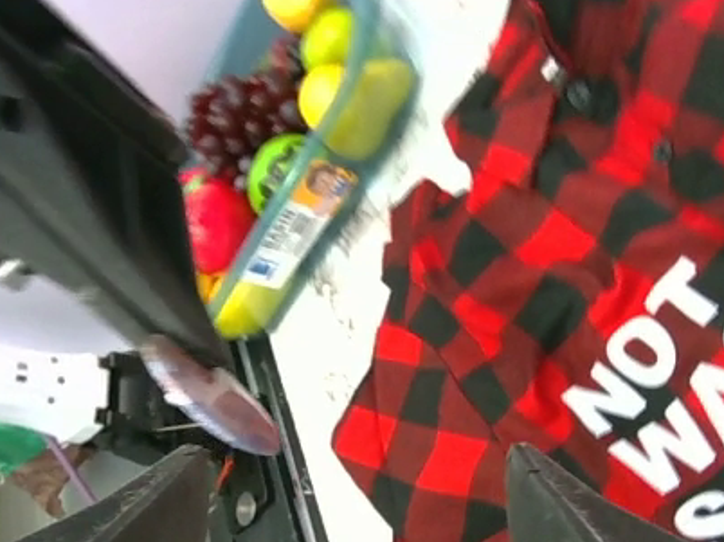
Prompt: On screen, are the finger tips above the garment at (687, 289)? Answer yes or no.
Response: No.

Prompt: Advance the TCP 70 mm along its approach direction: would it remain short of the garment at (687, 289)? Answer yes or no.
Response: Yes.

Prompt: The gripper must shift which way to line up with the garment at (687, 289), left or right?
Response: Right.

